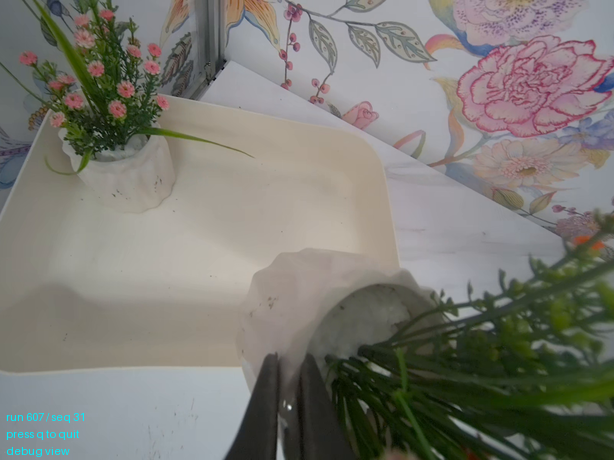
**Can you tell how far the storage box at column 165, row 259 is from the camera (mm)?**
283

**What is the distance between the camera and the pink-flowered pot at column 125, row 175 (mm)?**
237

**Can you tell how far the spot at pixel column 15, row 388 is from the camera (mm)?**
212

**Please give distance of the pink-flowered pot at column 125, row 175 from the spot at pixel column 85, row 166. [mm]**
31

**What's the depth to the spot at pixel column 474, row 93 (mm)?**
373

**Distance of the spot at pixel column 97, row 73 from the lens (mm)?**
166

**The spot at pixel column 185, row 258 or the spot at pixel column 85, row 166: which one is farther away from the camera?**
spot at pixel column 185, row 258

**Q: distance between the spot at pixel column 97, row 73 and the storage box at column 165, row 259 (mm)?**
177

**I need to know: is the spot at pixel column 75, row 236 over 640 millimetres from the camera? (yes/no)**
no

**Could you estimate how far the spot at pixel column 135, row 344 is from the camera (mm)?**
249

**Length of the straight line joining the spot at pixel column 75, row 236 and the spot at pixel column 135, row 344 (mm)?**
127

